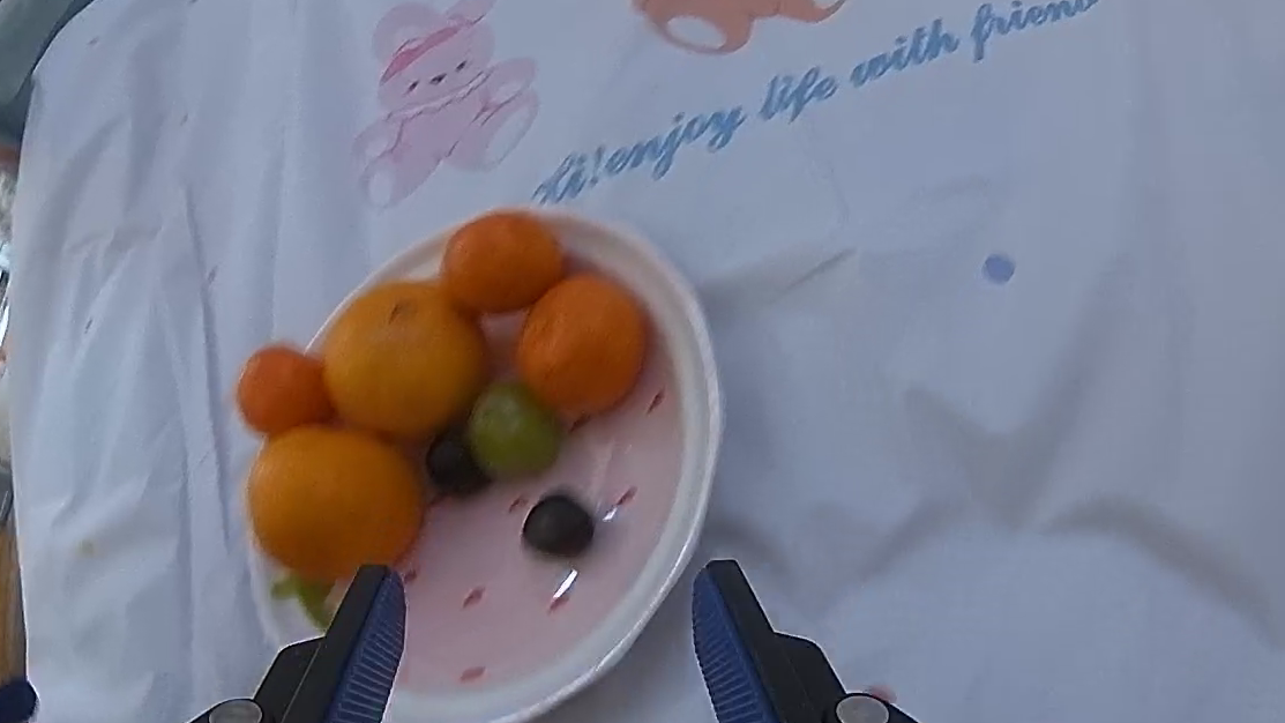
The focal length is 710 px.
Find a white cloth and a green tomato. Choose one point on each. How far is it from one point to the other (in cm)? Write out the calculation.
White cloth: pixel (1067, 302), depth ≈ 17.1 cm
Green tomato: pixel (515, 437), depth ≈ 23.8 cm
Offset across the image ≈ 17.2 cm
Depth offset = 23.8 - 17.1 = 6.7 cm
Total distance = √(offset across the image² + depth offset²) = √(17.2² + 6.7²) = 18.5 cm
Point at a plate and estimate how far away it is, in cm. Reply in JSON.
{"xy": [515, 630], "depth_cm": 22.9}
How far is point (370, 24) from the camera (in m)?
0.401
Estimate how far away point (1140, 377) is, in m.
0.153
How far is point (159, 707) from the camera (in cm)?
26.8
